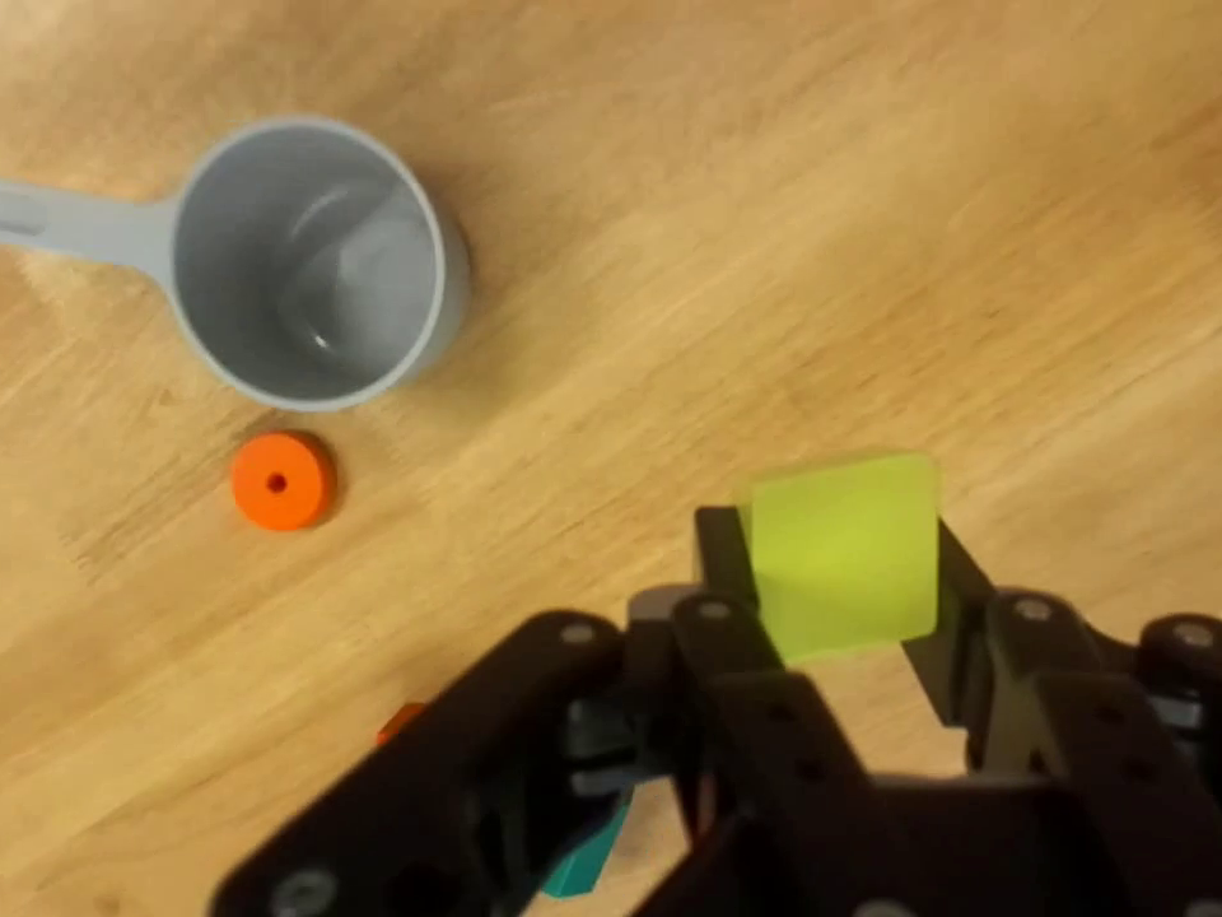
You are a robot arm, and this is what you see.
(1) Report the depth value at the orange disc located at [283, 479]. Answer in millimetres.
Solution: about 349 mm
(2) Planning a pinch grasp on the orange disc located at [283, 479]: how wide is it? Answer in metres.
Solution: about 0.038 m
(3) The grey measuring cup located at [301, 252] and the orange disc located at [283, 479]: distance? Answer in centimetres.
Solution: about 8.4 cm
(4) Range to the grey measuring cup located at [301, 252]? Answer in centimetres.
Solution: about 33.5 cm
